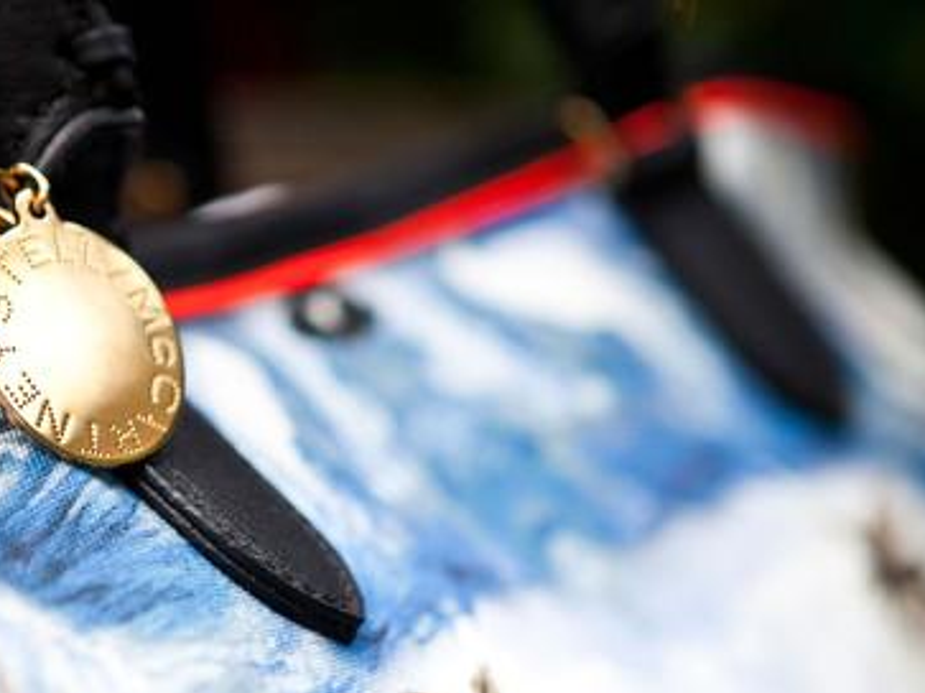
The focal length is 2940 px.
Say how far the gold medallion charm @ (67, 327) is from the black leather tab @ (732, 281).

about 19.2 cm

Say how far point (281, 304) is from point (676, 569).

about 8.2 cm

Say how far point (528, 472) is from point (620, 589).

about 2.7 cm

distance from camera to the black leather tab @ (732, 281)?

about 57.6 cm

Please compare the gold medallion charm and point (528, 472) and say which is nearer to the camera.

the gold medallion charm

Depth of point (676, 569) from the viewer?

about 50.7 cm

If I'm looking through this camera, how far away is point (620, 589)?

about 49.3 cm

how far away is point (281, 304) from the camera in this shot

about 49.8 cm

